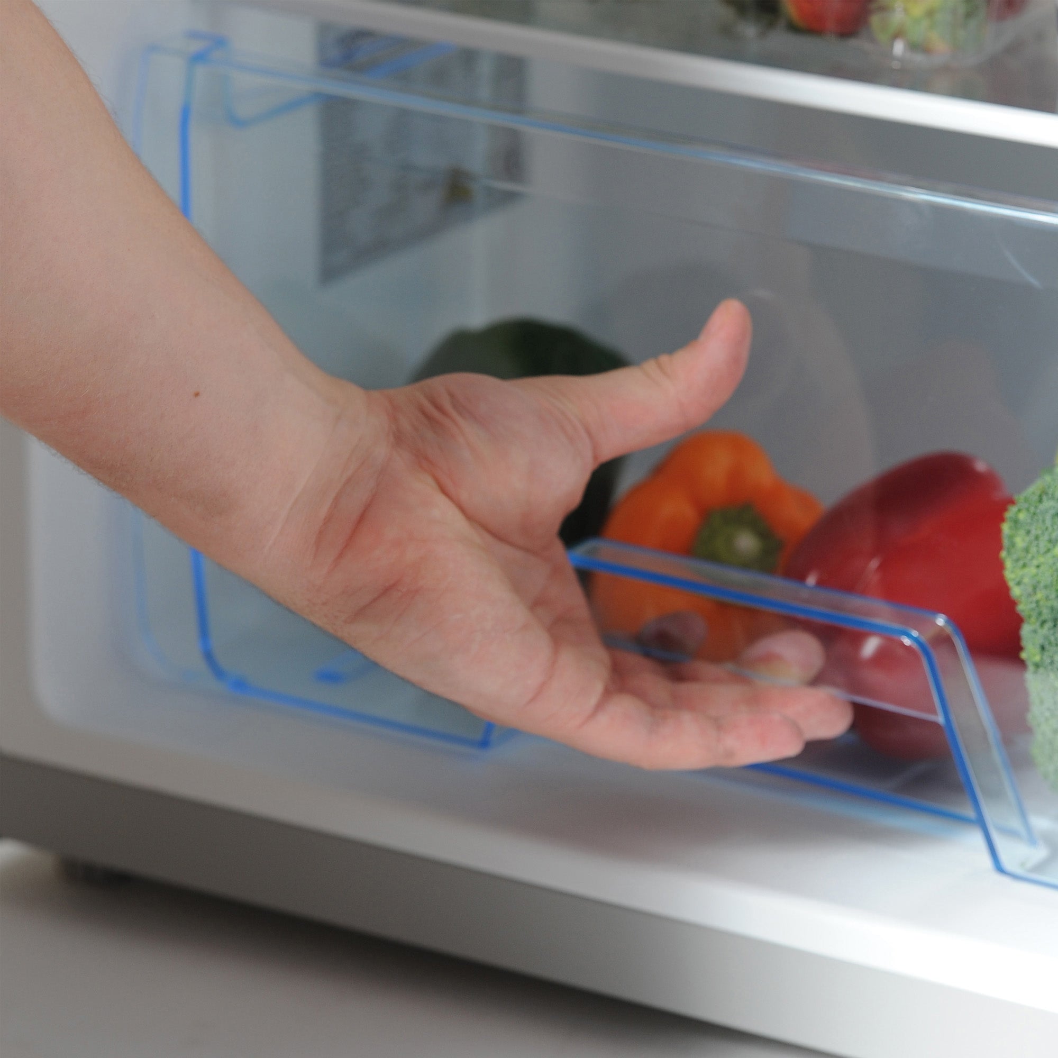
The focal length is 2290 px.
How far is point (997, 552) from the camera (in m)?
0.670
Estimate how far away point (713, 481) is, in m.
0.759
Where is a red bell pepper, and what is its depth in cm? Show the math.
Position in the image: (916, 568)
Edge pixels: (897, 754), (933, 454)
Size in pixels = √((933 - 897)² + (754 - 454)²) = 302 px
Real size ≈ 9.1 cm
Depth = focal length × real size / size in pixels = 2290 × 9.1 / 302 = 69.0 cm
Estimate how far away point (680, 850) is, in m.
0.683
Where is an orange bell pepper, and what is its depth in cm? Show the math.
Position in the image: (708, 526)
Edge pixels: (629, 636), (765, 452)
Size in pixels = √((765 - 629)² + (636 - 452)²) = 229 px
Real size ≈ 7.5 cm
Depth = focal length × real size / size in pixels = 2290 × 7.5 / 229 = 75.0 cm
